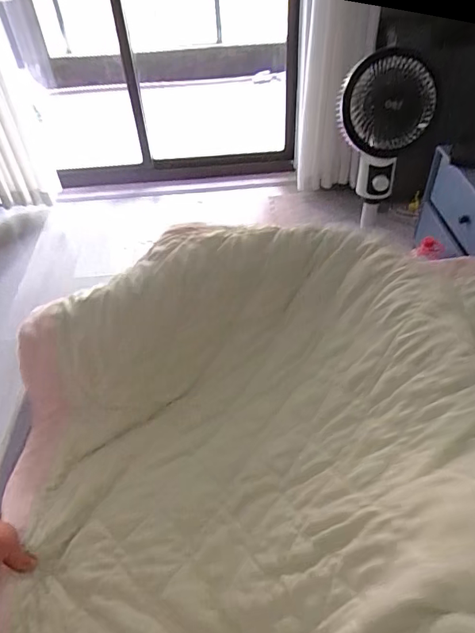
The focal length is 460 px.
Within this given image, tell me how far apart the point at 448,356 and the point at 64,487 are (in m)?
0.53

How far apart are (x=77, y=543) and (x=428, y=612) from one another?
42.2 centimetres

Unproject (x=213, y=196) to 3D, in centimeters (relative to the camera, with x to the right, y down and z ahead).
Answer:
(-12.6, -63.4, 240.4)

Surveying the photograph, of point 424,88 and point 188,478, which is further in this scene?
point 424,88

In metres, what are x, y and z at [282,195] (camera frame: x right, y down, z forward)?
(0.224, -0.604, 2.268)

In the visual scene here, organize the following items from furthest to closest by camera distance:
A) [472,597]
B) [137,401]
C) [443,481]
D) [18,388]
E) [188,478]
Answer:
[18,388]
[137,401]
[188,478]
[443,481]
[472,597]

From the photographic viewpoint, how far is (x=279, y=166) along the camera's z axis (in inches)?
85.74

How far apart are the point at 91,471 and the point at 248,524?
0.23 meters

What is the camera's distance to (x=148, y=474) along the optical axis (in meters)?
0.65

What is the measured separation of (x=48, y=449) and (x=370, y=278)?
536mm

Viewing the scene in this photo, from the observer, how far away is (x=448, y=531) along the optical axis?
1.178 ft

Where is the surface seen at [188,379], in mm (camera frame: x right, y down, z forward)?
(-77, 101, 726)

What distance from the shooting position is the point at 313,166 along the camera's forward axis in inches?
89.92

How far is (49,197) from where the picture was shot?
243.2 centimetres

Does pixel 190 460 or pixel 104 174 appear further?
pixel 104 174

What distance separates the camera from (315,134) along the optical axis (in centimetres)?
269.8

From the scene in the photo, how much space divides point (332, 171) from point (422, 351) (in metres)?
1.86

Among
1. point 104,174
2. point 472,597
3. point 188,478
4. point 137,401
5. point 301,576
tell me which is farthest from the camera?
point 104,174

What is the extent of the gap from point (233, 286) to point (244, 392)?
0.17 metres

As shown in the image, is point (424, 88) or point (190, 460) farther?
point (424, 88)

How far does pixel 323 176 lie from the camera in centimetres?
230.9

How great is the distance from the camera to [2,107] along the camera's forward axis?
2.17 m

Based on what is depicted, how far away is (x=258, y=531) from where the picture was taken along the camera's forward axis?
55.8 cm
